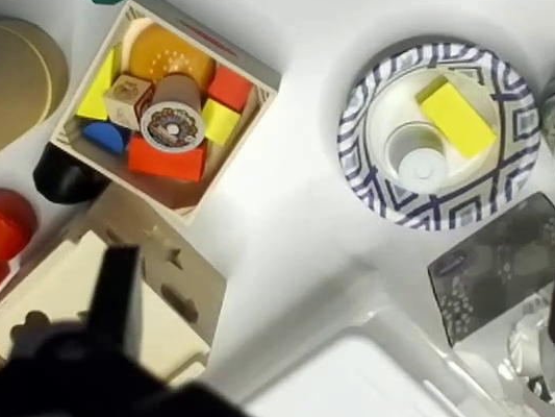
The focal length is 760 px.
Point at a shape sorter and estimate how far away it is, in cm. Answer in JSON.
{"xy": [64, 289], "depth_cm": 53.9}
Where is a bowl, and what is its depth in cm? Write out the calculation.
Position in the image: (360, 132)
Edges: (343, 112), (536, 158)
Size in pixels = √((536 − 343)² + (158 − 112)²) = 198 px
Real size ≈ 15.2 cm
Depth = focal length × real size / size in pixels = 760 × 15.2 / 198 = 58.3 cm
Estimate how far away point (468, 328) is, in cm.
56.7
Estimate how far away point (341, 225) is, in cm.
65.4
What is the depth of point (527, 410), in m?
0.567
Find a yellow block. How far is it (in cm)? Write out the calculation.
Position in the image: (457, 118)
Edges: (428, 88), (484, 152)
Size in pixels = √((484 − 428)² + (152 − 88)²) = 85 px
Real size ≈ 6.7 cm
Depth = focal length × real size / size in pixels = 760 × 6.7 / 85 = 59.9 cm
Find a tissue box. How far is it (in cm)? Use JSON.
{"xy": [498, 267], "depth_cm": 59.3}
